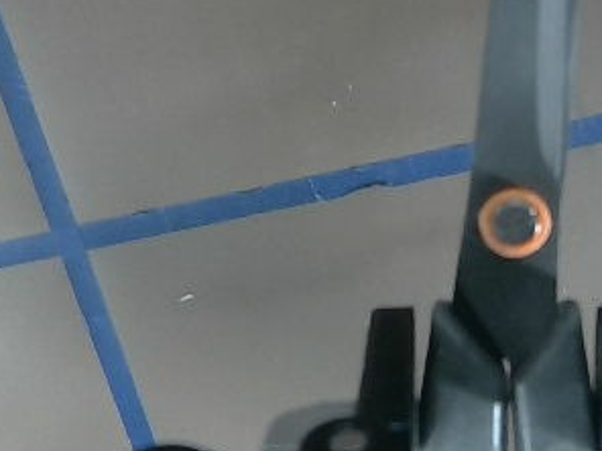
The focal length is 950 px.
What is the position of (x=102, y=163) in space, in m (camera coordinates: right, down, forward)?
(-0.069, -0.022, 0.345)

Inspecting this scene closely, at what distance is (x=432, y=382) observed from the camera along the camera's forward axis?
0.149 metres

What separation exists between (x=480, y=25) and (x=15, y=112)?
16.3 cm

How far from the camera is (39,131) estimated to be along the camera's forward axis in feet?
1.128

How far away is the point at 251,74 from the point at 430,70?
0.061 meters

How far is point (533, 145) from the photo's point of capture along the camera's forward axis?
14.0 centimetres

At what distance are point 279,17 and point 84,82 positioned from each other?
0.234ft

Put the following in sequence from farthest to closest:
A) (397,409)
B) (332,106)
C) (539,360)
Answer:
(332,106) > (539,360) > (397,409)

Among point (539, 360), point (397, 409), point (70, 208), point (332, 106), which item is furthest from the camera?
point (70, 208)

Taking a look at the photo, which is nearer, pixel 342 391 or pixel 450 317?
pixel 450 317

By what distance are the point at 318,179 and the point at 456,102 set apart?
0.056 meters

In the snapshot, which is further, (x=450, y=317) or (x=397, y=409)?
(x=450, y=317)

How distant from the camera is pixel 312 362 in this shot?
1.197 ft

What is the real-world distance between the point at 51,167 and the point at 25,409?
99mm

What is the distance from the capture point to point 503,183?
0.467 ft

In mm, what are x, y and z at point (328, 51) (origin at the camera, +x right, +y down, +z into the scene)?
(9, -59, 319)

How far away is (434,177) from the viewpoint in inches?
13.03

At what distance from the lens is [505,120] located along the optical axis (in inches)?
5.52

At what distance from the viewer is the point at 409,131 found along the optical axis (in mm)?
326

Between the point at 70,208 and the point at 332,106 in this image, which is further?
the point at 70,208

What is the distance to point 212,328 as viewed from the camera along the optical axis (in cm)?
36.5

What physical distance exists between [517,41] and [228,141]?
0.208m

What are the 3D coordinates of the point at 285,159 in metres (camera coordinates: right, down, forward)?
(-0.005, -0.023, 0.336)
